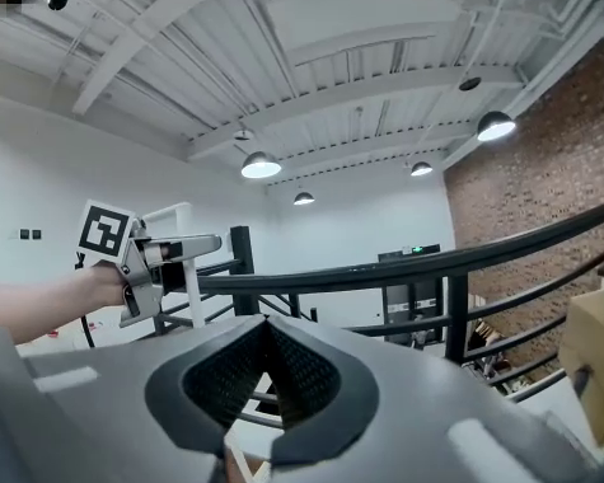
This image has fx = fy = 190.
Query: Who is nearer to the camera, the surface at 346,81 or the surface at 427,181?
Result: surface at 346,81
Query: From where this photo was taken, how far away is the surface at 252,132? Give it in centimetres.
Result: 202
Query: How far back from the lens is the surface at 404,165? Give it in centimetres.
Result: 476
